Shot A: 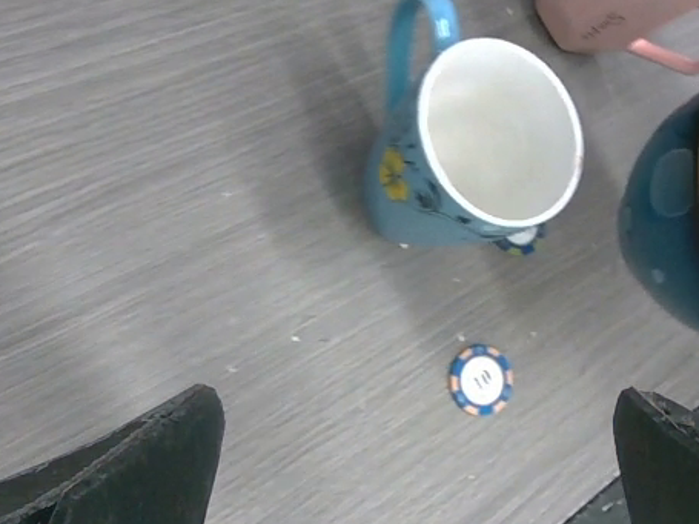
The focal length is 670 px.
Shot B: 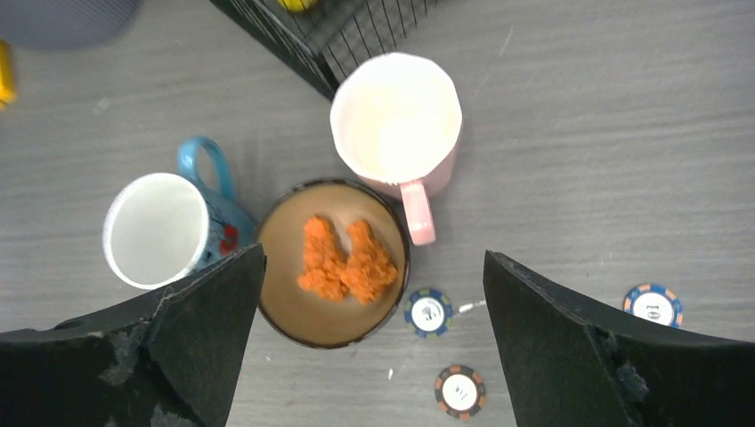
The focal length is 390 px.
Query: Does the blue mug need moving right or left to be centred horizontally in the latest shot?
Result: right
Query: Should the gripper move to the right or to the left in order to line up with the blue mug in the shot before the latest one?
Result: right
